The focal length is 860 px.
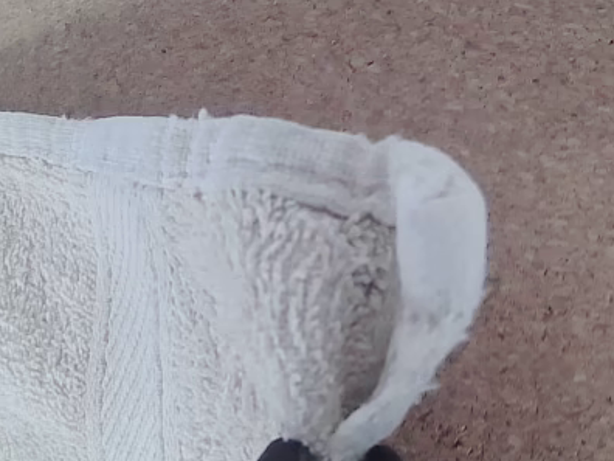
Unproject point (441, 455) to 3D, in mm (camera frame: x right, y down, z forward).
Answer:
(23, 38, 141)

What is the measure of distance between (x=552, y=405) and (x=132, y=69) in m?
0.11

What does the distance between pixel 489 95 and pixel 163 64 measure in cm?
7.0

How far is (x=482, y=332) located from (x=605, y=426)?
0.03 m

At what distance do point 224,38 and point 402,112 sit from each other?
4.2 cm

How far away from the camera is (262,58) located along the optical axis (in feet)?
0.52

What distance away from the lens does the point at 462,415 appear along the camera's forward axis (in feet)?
0.46

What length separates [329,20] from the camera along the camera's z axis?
0.15 metres

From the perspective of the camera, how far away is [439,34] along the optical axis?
0.14 metres

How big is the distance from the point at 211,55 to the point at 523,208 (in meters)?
0.07

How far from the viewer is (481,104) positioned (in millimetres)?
136

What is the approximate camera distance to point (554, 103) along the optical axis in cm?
13.0

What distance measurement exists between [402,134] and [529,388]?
1.87 inches

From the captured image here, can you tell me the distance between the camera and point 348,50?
0.15m

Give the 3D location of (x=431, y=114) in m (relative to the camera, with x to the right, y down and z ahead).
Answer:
(0.021, -0.020, 0.141)

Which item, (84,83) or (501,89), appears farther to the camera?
(84,83)

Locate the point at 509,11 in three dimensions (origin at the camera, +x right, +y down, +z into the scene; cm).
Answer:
(3.3, -3.6, 13.4)

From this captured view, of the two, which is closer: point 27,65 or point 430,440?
point 430,440

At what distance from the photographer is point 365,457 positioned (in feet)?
0.28

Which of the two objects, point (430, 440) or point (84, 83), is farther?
point (84, 83)

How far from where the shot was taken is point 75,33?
7.32 inches
